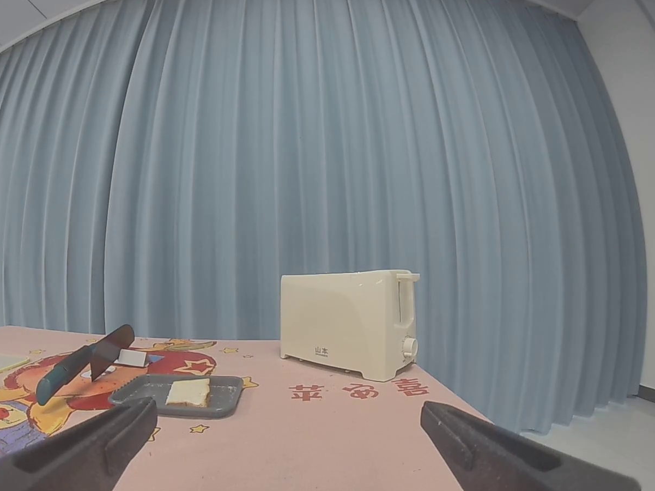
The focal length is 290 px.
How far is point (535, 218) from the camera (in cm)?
113.3
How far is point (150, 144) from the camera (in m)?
1.250
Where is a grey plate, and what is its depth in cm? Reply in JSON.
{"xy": [227, 388], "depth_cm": 36.4}
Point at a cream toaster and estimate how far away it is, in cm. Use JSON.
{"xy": [347, 322], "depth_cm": 42.2}
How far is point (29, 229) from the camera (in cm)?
128.6
